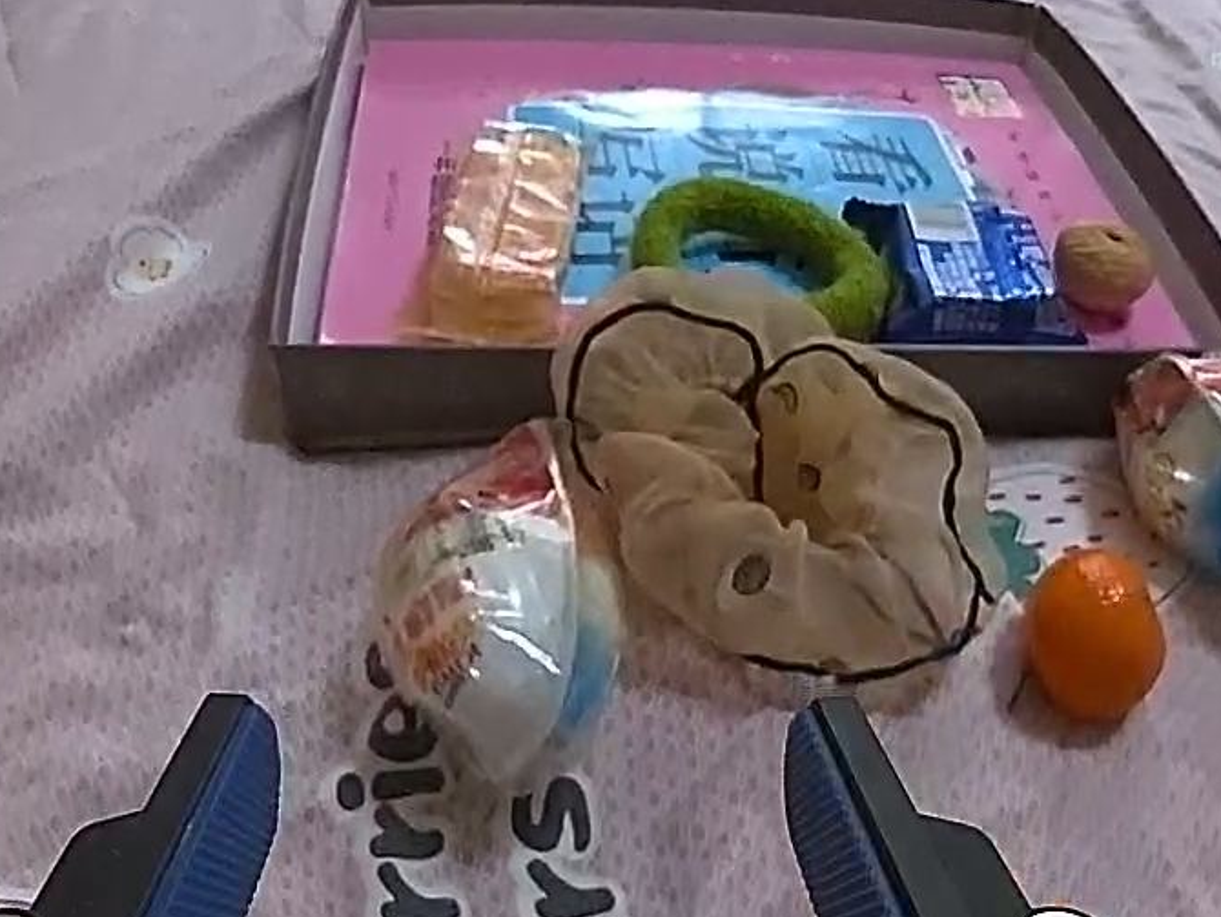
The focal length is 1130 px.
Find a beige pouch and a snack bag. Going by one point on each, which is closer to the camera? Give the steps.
Beige pouch: pixel (788, 482), depth ≈ 25.3 cm
Snack bag: pixel (492, 606), depth ≈ 20.3 cm
Comparison: 20.3 < 25.3
Answer: snack bag
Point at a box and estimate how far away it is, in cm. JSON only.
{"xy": [432, 53], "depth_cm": 42.9}
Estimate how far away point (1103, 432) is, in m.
0.300
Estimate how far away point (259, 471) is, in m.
0.283
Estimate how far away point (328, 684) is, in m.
0.243
